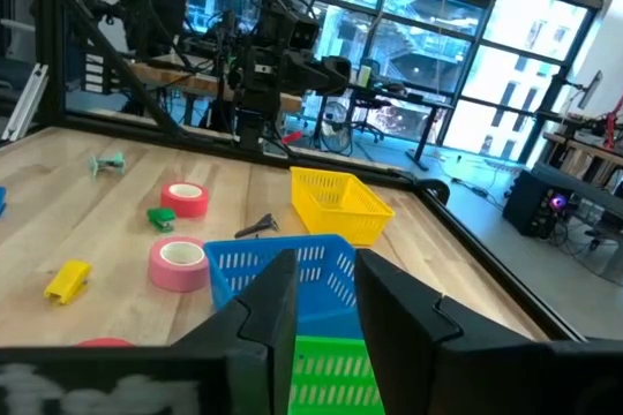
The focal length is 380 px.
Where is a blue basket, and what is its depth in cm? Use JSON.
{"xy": [239, 258], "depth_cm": 35.5}
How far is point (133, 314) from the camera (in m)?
0.318
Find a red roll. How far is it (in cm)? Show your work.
Location: (186, 196)
Edges: (160, 200), (208, 200)
Size in pixels = 208 - 160 = 48 px
Real size: about 6.0 cm
Distance from the camera = focal length * real size / size in pixels = 380 * 6.0 / 48 = 47.5 cm
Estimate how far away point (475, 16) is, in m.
4.074
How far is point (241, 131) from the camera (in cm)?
73.7
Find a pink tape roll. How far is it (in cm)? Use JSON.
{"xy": [173, 263], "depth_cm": 35.4}
